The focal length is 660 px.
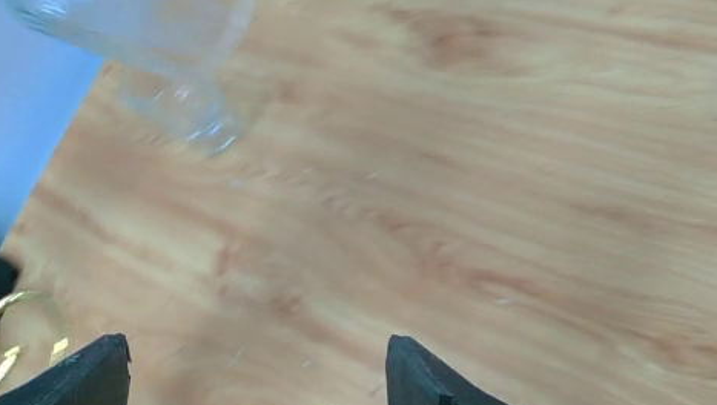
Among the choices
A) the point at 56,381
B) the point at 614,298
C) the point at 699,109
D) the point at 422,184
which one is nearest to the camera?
the point at 56,381

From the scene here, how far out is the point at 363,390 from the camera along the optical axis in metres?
0.519

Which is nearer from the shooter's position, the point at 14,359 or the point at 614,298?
the point at 614,298

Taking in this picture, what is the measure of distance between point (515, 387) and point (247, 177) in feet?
1.054

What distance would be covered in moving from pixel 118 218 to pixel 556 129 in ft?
1.469

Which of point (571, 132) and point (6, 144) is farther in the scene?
point (6, 144)

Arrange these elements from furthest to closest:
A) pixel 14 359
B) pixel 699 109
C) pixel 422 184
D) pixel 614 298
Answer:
pixel 14 359 > pixel 422 184 > pixel 699 109 > pixel 614 298

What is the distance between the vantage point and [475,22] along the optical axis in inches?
24.33

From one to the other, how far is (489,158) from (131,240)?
374 millimetres

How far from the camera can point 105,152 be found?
2.456ft

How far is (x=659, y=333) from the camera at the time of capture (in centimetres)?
45.9

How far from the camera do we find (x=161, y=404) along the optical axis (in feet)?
1.918

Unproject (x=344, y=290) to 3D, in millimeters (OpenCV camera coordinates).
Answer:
(-13, 76, 561)

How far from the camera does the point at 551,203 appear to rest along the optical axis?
52.5 centimetres

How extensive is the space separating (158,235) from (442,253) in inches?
11.85

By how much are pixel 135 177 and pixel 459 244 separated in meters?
0.375

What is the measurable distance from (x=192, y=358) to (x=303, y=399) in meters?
0.124

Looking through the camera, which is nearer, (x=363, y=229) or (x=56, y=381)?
(x=56, y=381)

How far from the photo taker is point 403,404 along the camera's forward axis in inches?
4.95

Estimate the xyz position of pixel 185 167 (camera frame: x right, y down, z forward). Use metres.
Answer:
(-0.184, -0.036, 0.688)

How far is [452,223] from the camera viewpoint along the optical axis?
548 mm

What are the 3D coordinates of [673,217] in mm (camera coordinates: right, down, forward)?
(217, 12, 487)

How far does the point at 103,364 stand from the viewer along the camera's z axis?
0.120 meters
